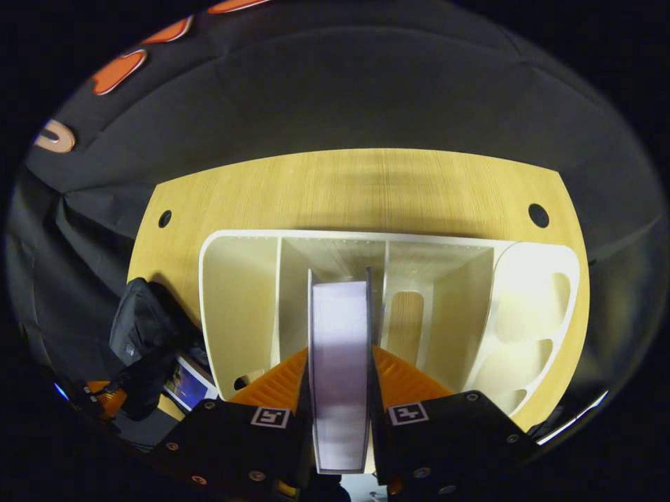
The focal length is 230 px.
How far from the camera would you say pixel (224,221) is (cm)? Number only. 40.6
Say which is nearer to the lens: pixel (301,234) or pixel (350,149). pixel (301,234)
Depth reading at pixel (170,352) (cm)? Number only. 28.5
Depth-wise, which is further back, pixel (171,388) or pixel (475,249)? pixel (171,388)
does the camera sit more than 30 cm from pixel (326,167)
(Y/N) Y
